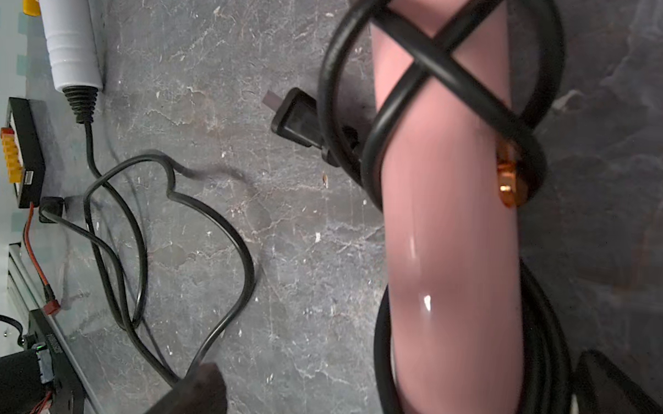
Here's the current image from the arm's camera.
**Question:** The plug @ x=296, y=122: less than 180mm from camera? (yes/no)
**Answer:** Yes

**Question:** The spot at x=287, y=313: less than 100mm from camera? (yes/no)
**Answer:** No

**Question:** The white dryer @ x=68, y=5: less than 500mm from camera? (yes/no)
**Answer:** Yes

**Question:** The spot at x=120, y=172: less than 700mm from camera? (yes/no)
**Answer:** Yes

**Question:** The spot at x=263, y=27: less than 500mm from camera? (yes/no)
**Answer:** Yes

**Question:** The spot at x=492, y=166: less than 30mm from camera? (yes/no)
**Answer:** No

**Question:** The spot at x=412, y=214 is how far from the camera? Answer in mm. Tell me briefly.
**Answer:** From where the picture was taken, the spot at x=412, y=214 is about 87mm away.

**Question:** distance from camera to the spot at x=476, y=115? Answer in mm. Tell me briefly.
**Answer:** Measured from the camera, the spot at x=476, y=115 is 75mm away.

